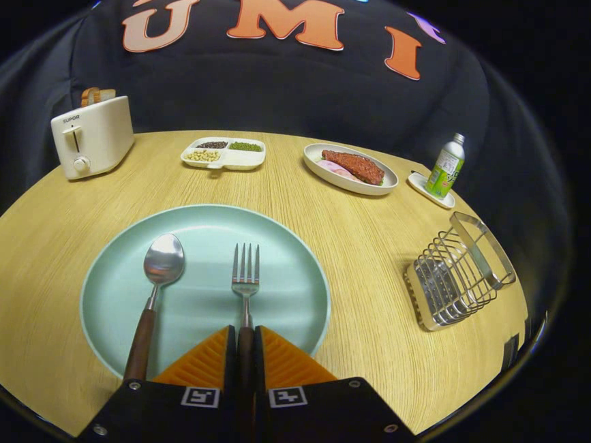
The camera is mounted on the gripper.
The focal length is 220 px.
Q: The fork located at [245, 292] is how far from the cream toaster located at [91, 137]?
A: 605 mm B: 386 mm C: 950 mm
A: B
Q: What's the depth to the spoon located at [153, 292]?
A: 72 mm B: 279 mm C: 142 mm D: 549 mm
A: C
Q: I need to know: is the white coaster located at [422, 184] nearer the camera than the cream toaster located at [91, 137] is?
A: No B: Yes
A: A
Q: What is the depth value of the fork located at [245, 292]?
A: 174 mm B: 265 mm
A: A
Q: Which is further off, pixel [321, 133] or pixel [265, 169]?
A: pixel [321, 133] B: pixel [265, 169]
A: A
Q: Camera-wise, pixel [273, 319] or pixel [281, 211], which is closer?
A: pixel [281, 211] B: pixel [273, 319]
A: B
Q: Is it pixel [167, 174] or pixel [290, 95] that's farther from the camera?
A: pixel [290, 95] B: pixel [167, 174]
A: A
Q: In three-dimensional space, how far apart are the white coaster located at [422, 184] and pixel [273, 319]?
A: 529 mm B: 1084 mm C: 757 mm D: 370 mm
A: A
